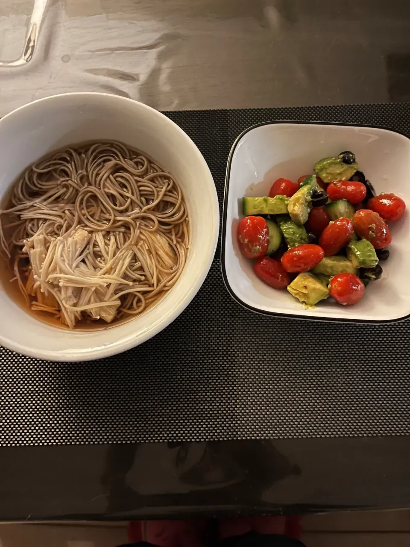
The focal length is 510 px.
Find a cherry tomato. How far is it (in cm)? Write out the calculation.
Position in the image: (253, 236)
Edges: (252, 216), (254, 257)
Size in pixels = sqrt((254 - 252)^2 + (257 - 216)^2) = 41 px
Real size ≈ 3.2 cm
Distance = focal length * real size / size in pixels = 510 * 3.2 / 41 = 39.8 cm
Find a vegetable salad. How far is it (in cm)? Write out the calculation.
Position in the image: (321, 233)
Edges: (247, 257), (404, 203)
Size in pixels = sqrt((404 - 247)^2 + (257 - 203)^2) = 166 px
Real size ≈ 13.4 cm
Distance = focal length * real size / size in pixels = 510 * 13.4 / 166 = 41.2 cm
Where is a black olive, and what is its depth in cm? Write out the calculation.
Position in the image: (367, 184)
Edges: (355, 171), (370, 197)
Size in pixels = sqrt((370 - 355)^2 + (197 - 171)^2) = 30 px
Real size ≈ 2.6 cm
Distance = focal length * real size / size in pixels = 510 * 2.6 / 30 = 44.2 cm
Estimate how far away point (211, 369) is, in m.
0.41
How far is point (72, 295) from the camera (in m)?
0.39
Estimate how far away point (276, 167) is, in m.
0.44
